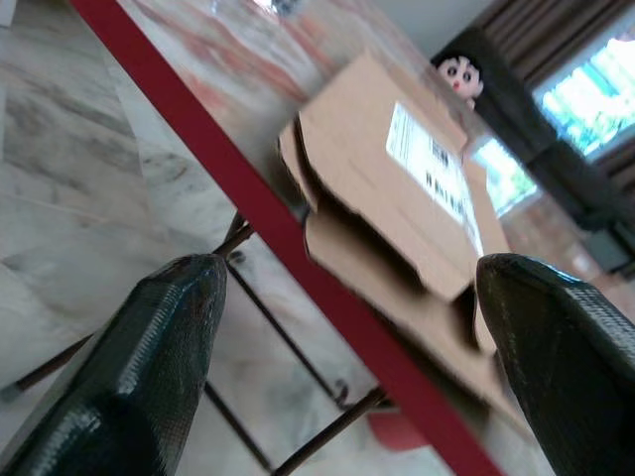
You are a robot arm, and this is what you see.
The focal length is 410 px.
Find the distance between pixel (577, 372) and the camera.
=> 0.065 meters
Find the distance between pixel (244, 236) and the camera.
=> 0.703 meters
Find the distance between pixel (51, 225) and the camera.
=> 0.879 meters
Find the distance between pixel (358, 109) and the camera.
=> 0.234 meters
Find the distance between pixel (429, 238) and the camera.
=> 0.181 meters
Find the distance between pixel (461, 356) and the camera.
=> 0.160 meters
